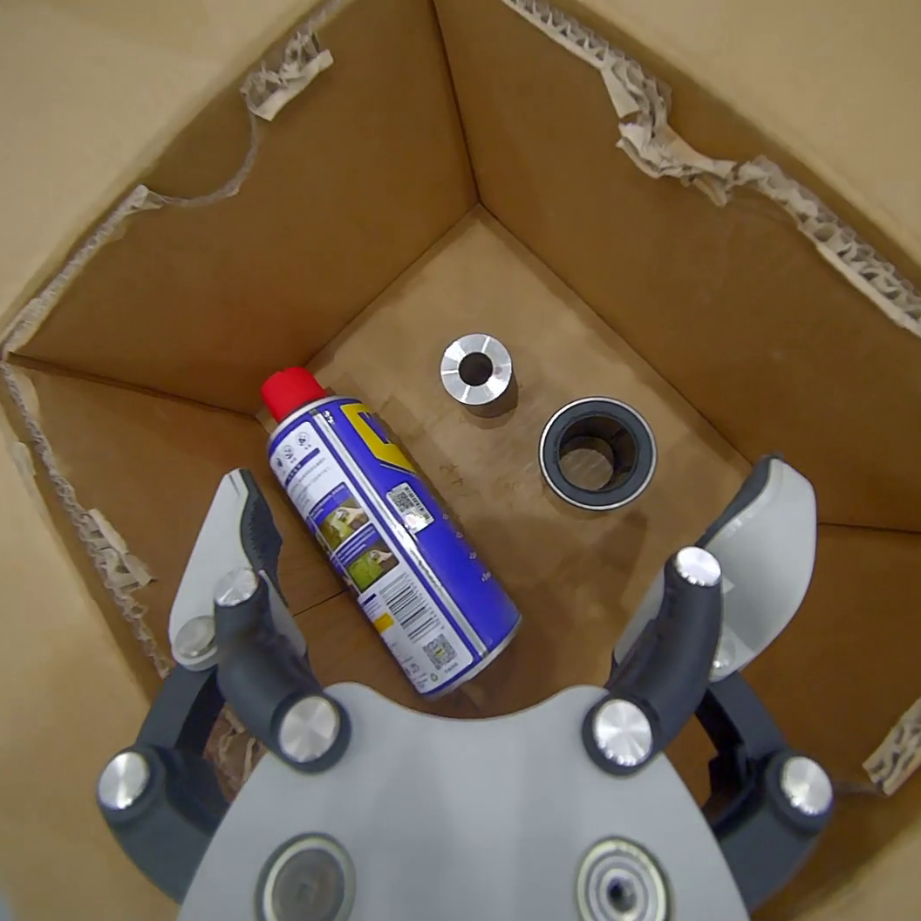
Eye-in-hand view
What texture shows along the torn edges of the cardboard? Wavy, corrugated ridges
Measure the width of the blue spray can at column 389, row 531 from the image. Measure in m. 0.060 m
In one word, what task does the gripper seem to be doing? Picking
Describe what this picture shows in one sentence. A two-fingered gripper reaches into a torn cardboard box holding a blue spray can with a red cap and two hollow cylindrical parts.
